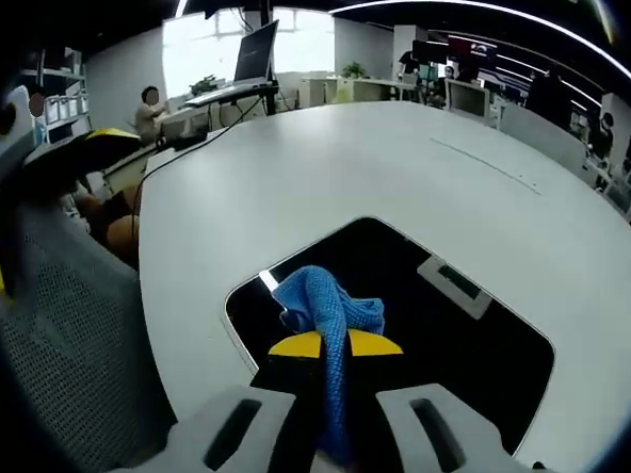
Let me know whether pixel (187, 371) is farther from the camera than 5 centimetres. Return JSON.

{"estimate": true}

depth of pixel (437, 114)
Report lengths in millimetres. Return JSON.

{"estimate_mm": 724}

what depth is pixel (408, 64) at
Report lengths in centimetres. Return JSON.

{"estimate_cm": 326.3}

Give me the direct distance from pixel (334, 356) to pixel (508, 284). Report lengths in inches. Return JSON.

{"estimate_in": 6.7}

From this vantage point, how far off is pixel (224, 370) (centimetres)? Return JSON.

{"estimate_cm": 11.4}

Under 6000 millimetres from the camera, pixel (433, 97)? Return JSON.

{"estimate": true}

